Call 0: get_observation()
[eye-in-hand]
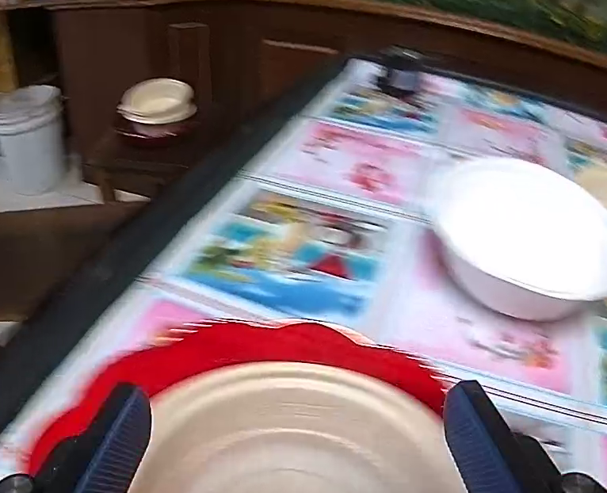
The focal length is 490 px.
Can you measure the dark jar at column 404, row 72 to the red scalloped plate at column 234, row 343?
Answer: Roughly 19.0 in.
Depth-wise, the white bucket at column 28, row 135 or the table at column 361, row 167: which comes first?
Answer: The table sits closer.
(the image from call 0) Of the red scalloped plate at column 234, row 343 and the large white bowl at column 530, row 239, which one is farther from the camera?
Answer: It would be the large white bowl.
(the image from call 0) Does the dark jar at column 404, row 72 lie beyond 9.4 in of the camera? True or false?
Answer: true
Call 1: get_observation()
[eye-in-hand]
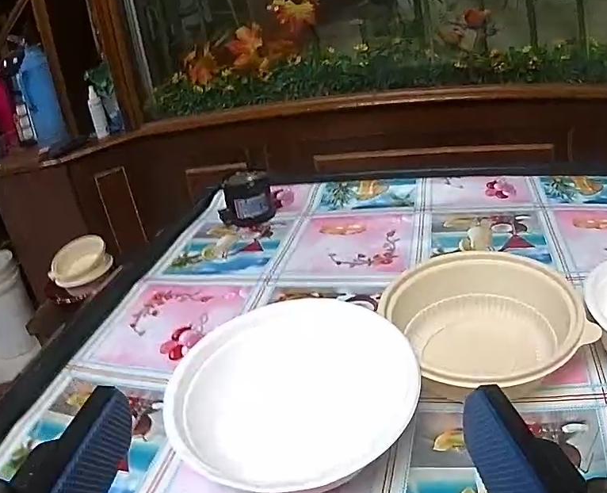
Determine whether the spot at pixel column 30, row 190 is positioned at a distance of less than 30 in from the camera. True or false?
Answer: false
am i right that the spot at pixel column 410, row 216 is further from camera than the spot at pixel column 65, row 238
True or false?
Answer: false
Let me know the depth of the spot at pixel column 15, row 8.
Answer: It's 61.5 in away.
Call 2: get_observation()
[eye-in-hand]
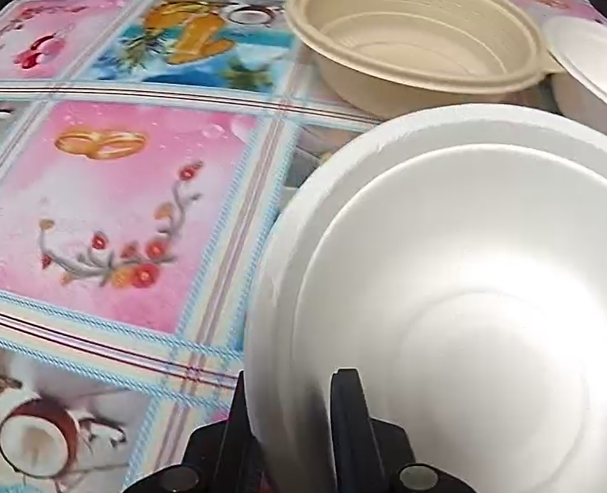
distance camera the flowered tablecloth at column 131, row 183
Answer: Around 8.6 in.
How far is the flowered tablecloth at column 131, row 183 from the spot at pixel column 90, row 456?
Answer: Approximately 5.0 in.
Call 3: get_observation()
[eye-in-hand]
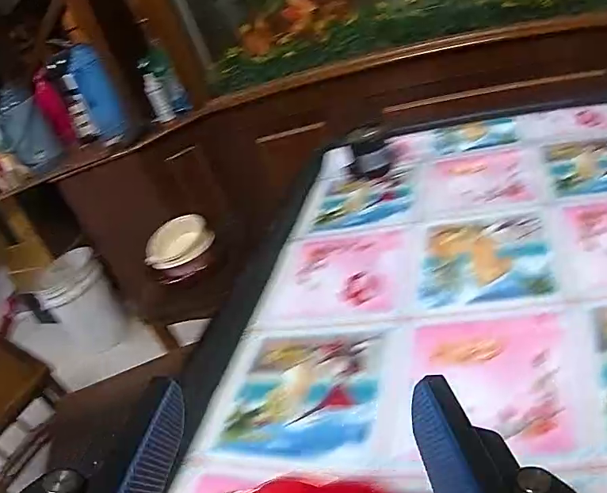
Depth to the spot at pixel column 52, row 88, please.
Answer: Around 66.6 in.
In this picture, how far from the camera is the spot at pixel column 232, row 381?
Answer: I'd say 16.4 in.
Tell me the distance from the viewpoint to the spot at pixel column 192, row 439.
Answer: Approximately 14.8 in.
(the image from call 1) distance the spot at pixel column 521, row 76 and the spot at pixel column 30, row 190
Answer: That's roughly 60.9 in.
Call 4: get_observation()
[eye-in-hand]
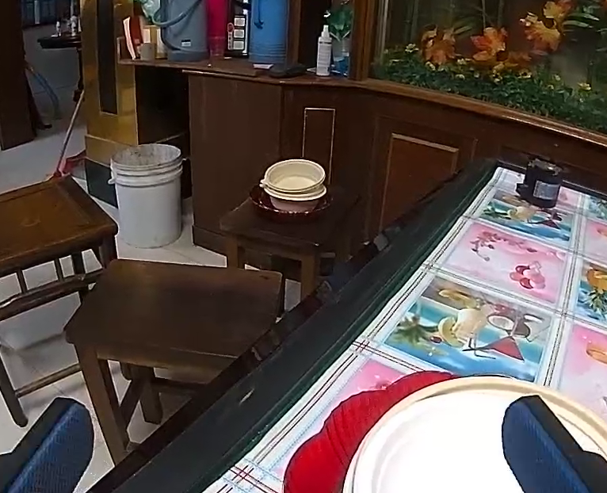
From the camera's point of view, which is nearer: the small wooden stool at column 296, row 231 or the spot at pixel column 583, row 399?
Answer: The spot at pixel column 583, row 399 is in front.
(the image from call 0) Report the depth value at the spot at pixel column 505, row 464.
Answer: 2.9 in from the camera.
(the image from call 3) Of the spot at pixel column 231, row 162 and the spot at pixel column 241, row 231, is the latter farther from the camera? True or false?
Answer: false
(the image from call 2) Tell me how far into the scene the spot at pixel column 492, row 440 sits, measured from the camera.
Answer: Somewhere near 5.5 in.
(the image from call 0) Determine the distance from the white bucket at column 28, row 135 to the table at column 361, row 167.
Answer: Around 63.2 in, point to point.
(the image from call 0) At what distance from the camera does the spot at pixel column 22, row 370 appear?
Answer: About 9.7 in from the camera.
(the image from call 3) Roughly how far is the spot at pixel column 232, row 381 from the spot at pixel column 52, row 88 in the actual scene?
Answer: Roughly 68.9 in.
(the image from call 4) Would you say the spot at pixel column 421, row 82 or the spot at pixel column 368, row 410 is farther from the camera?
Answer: The spot at pixel column 421, row 82, it's more distant.
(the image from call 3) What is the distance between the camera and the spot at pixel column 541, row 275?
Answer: 15.4 in, roughly.
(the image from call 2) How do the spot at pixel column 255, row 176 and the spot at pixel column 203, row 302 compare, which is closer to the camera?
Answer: That would be the spot at pixel column 203, row 302.
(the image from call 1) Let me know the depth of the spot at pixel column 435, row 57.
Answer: The spot at pixel column 435, row 57 sits about 48.7 in away.
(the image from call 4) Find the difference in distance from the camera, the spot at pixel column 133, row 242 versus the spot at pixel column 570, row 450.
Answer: Roughly 73.6 in farther from the camera.
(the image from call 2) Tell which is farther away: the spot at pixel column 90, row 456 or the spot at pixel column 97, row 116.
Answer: The spot at pixel column 97, row 116 sits farther back.
